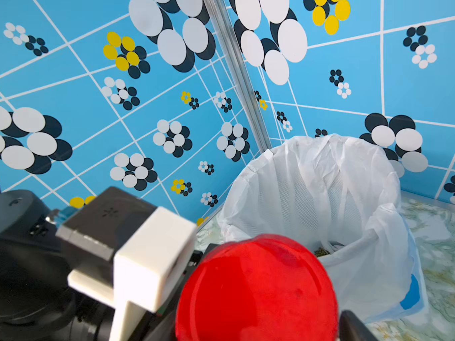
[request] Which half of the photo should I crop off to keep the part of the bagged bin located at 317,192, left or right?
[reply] left
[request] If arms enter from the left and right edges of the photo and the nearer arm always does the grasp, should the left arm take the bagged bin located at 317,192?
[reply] no
